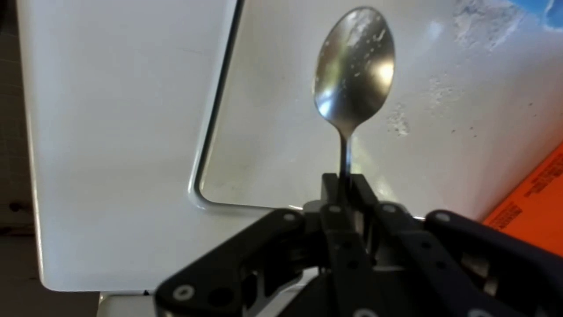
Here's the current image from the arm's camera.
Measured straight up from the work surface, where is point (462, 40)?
0 millimeters.
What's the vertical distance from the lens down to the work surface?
158 millimeters.
